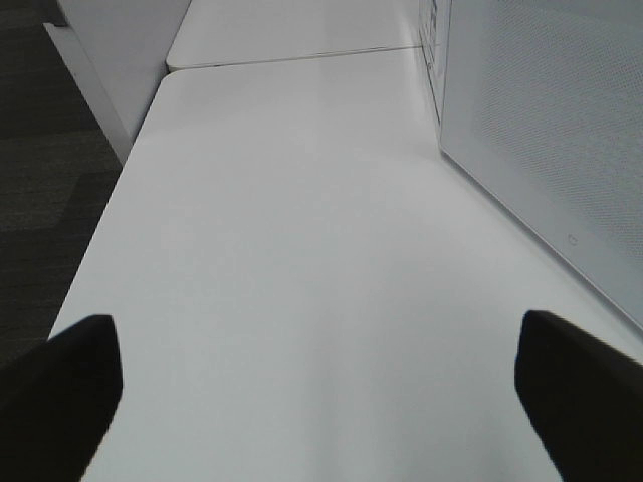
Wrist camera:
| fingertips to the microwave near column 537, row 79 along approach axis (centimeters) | 27 |
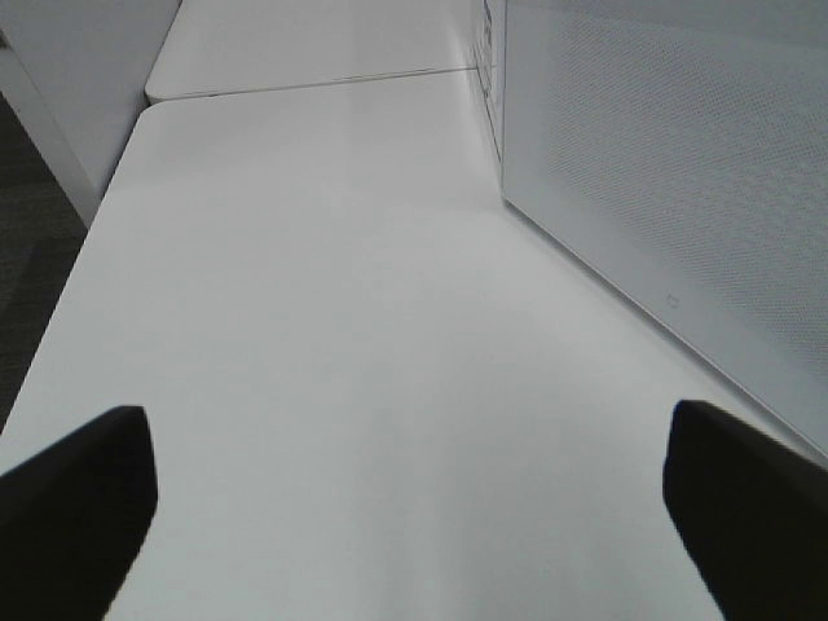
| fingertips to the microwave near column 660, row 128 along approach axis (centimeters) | 26 |
